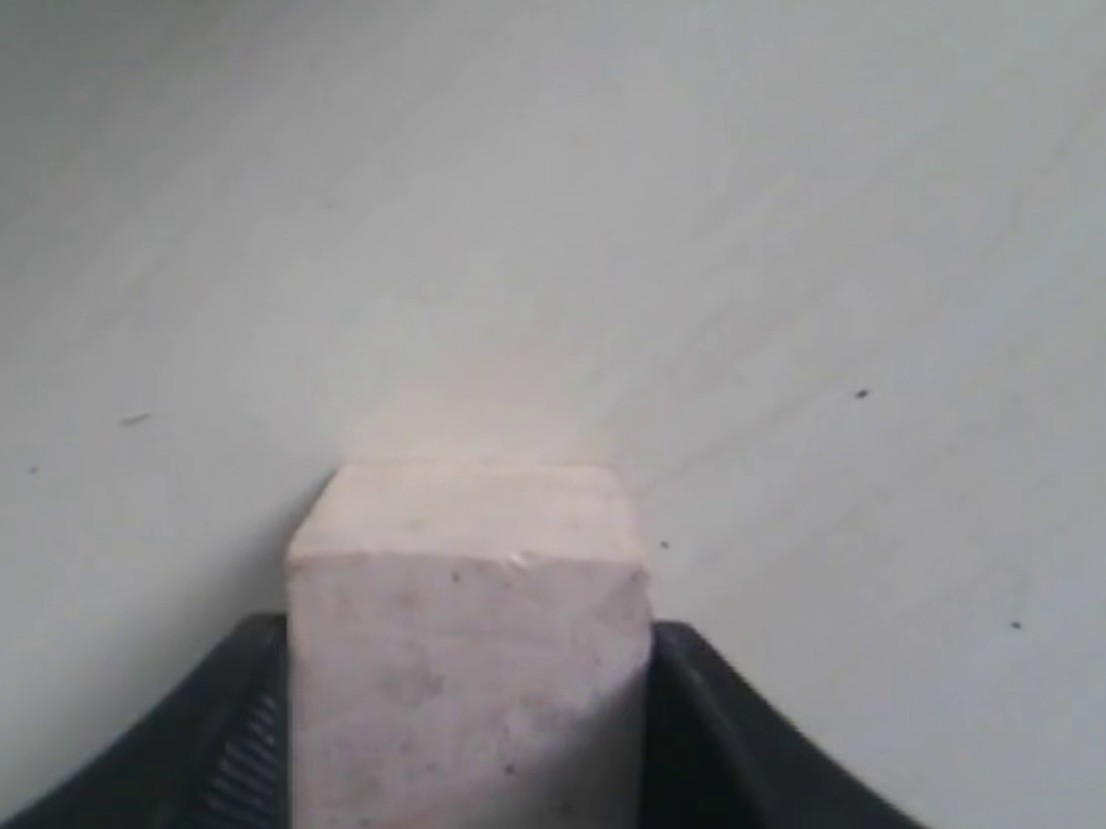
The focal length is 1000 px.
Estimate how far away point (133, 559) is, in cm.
15.1
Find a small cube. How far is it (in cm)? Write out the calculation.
Location: (472, 602)
Edges: (293, 665), (642, 673)
Size in the image = √((642 - 293)² + (673 - 665)²) = 349 px
Actual size ≈ 3.8 cm
Distance = focal length × actual size / size in the image = 1000 × 3.8 / 349 = 10.9 cm
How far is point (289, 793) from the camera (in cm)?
11.2
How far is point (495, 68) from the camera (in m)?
0.13
